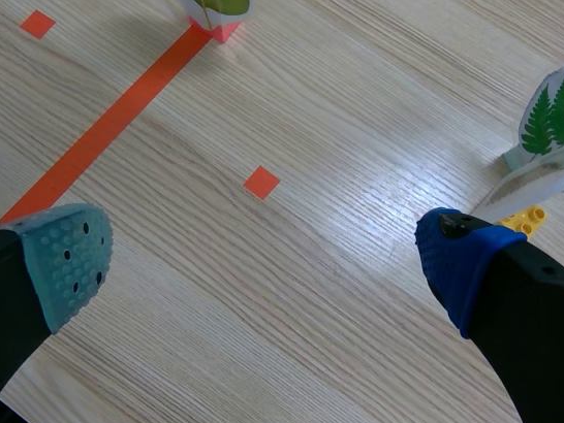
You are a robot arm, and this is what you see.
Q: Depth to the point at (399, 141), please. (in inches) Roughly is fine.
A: About 12 in from the camera.
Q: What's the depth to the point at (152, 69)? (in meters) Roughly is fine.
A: I'd say 0.32 m.
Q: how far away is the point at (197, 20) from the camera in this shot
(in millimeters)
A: Approximately 312 mm.
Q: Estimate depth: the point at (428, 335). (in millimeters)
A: About 276 mm from the camera.
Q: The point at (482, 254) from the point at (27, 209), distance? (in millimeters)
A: ~297 mm
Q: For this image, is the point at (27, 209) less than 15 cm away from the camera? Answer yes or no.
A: no
